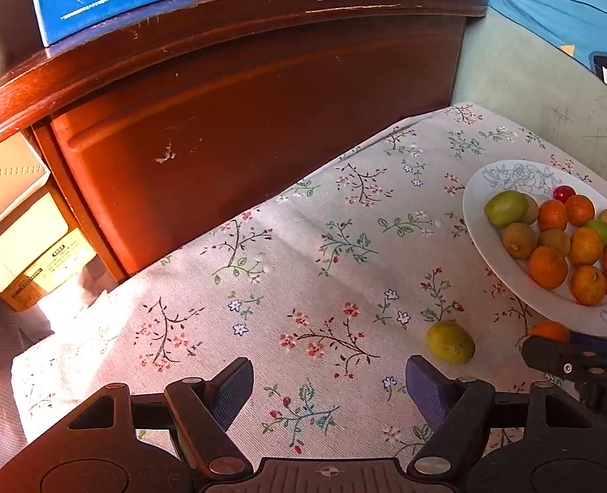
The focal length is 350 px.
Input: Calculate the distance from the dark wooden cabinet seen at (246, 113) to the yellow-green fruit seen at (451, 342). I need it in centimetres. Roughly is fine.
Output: roughly 21 cm
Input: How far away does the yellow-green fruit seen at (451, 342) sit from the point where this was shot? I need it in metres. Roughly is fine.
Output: About 0.18 m from the camera.
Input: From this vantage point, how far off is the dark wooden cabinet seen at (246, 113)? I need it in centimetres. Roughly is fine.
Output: 25 cm or so.
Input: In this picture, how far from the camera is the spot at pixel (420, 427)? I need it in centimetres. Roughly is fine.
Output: 17 cm, roughly.
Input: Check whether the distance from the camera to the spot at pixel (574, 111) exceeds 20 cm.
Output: Yes
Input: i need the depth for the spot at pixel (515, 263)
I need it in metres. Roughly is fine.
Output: About 0.23 m.
